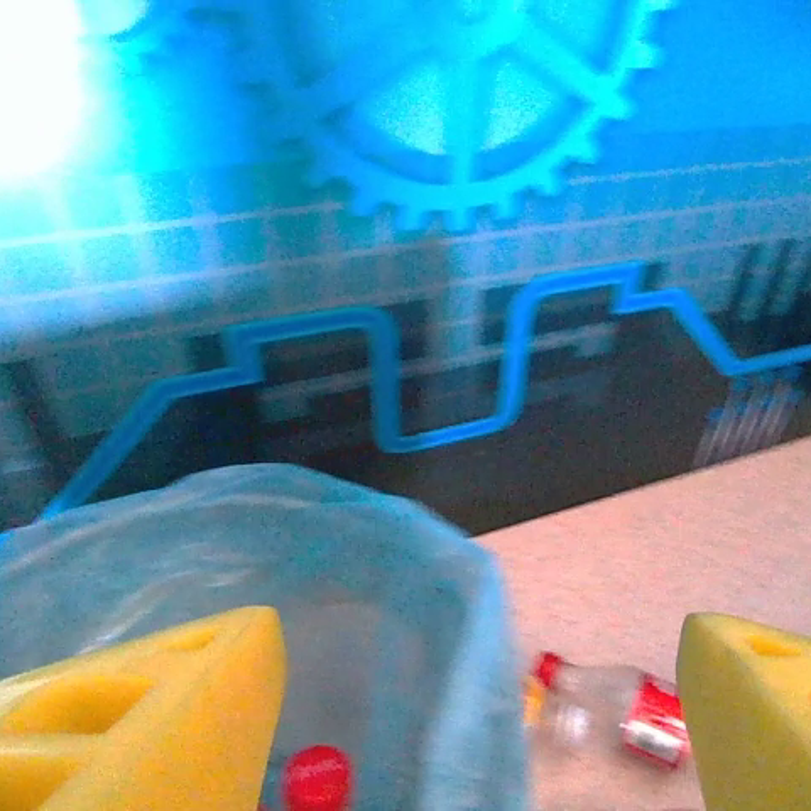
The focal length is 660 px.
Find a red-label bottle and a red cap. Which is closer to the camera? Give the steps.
Red-label bottle: at (614, 710), depth ≈ 50.9 cm
Red cap: at (318, 778), depth ≈ 28.4 cm
Depths: 28.4 < 50.9
Answer: red cap
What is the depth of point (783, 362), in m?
0.726
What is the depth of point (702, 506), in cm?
74.3
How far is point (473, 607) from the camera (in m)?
0.267
